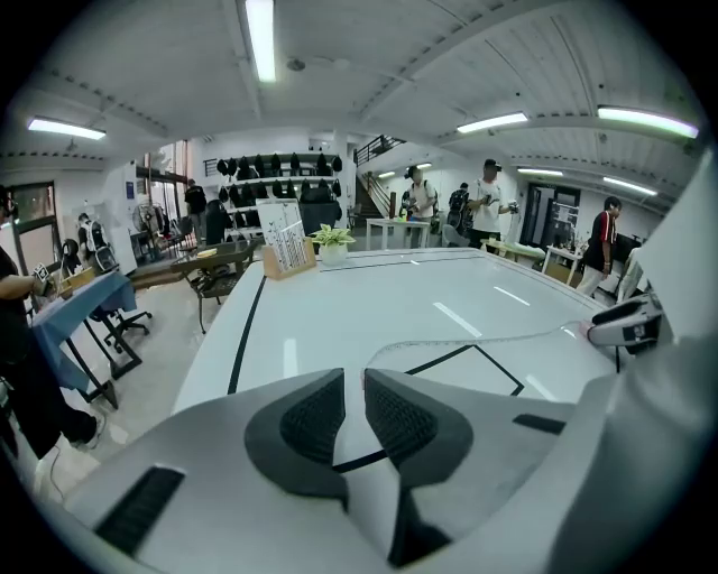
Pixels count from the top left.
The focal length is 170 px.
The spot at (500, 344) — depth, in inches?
5.8in

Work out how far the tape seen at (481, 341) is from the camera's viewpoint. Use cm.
15.6cm

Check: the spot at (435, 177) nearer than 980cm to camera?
Yep

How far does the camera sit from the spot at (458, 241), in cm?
193.5cm

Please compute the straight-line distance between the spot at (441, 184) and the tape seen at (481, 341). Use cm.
606.3cm

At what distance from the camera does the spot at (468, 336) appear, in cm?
16.4cm

